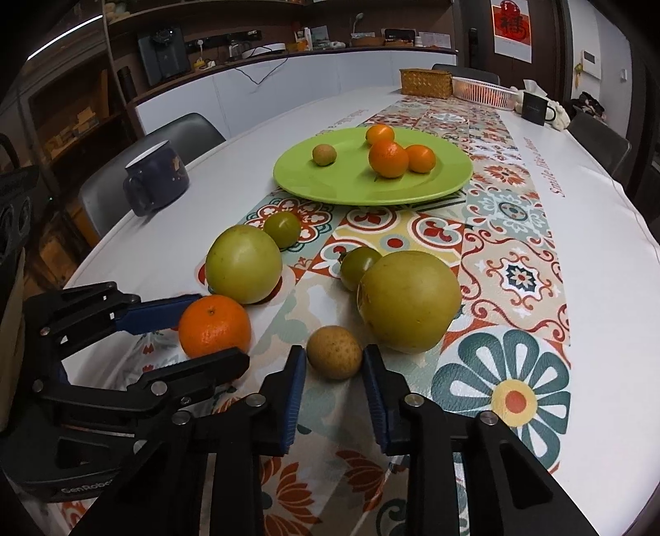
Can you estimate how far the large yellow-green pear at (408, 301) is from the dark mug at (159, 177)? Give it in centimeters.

I'd say 35 centimeters.

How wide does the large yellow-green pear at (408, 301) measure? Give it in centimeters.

I'd estimate 4 centimeters.

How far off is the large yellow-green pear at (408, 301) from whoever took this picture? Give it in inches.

It's about 4 inches away.

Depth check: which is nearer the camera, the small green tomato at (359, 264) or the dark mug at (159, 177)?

Pretty sure it's the small green tomato.

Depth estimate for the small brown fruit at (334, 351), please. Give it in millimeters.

I'd say 108 millimeters.

